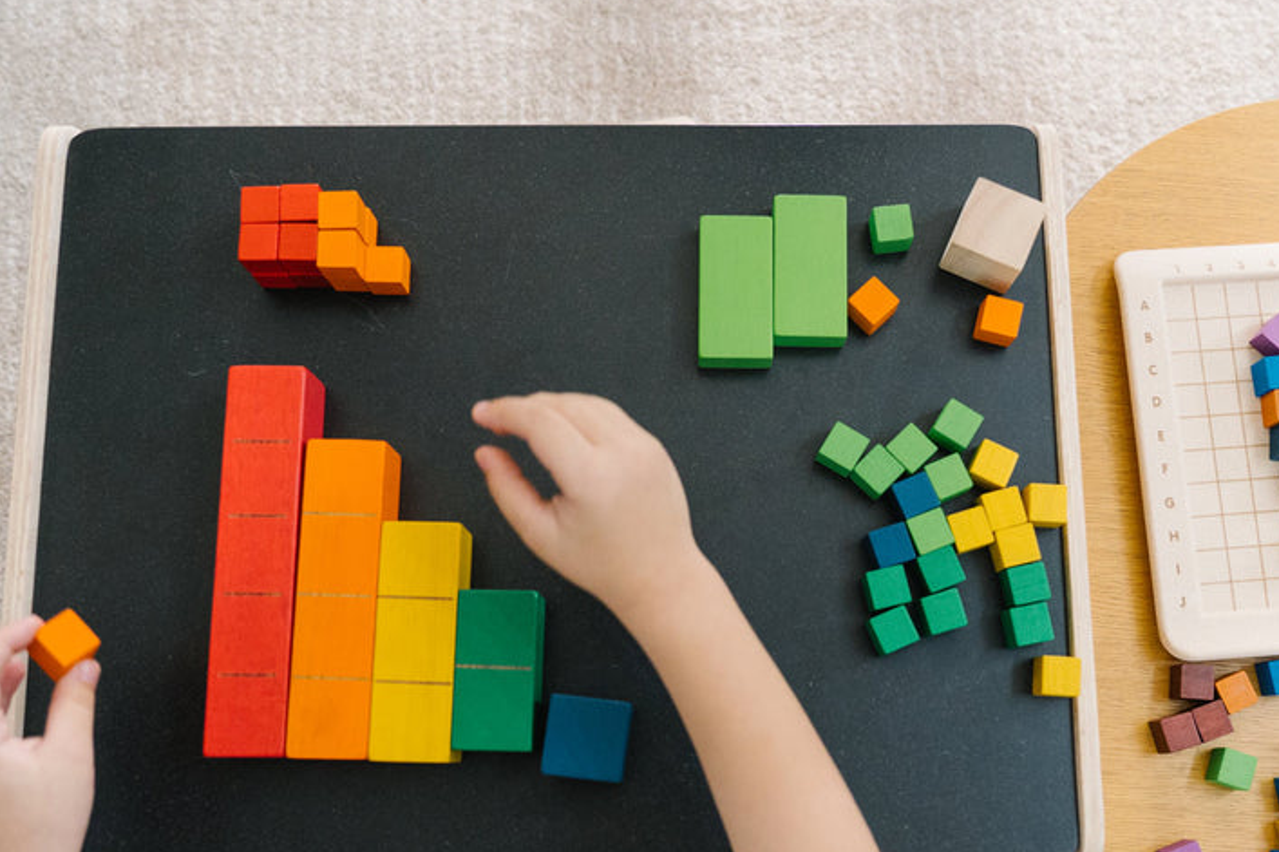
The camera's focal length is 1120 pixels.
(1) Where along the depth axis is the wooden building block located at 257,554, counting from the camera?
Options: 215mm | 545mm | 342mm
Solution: 545mm
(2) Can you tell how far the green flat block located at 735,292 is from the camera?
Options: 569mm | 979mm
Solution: 569mm
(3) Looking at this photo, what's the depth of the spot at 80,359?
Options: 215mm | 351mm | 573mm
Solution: 573mm
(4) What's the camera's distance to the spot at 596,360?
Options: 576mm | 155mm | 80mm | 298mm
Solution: 576mm
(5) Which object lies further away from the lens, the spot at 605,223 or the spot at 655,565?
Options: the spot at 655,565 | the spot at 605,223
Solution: the spot at 605,223
